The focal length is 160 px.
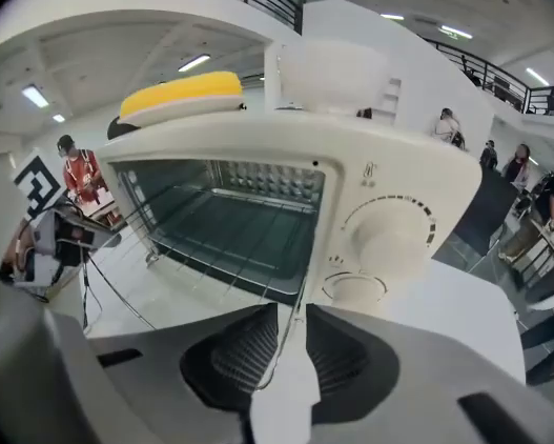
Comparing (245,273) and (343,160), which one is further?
(245,273)

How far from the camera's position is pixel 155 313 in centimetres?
22.7

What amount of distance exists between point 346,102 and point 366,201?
0.085 meters

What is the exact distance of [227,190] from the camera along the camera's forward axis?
1.328 feet

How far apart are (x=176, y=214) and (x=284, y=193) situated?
25.5 centimetres

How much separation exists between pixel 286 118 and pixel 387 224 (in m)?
0.070

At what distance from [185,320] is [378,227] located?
0.303m

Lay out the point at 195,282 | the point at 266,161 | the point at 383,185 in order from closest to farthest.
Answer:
the point at 383,185 < the point at 266,161 < the point at 195,282

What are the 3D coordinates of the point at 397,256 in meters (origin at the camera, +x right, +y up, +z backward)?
(0.064, -0.018, -0.069)

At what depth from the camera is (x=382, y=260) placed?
7.3 cm

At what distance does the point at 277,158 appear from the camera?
3.14 inches

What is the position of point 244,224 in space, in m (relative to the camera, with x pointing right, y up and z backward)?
(-0.068, -0.005, -0.325)

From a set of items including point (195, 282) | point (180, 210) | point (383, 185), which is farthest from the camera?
point (180, 210)

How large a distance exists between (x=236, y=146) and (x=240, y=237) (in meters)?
0.231

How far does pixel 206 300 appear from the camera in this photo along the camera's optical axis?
0.244 m

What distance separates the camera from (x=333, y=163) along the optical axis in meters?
0.069

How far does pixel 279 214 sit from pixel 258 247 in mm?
102

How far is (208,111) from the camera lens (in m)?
0.153

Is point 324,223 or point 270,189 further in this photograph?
point 270,189

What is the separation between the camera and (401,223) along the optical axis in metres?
0.064

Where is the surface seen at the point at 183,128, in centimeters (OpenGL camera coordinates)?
(-6.0, 5.9, -8.5)

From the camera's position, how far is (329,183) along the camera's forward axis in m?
0.078
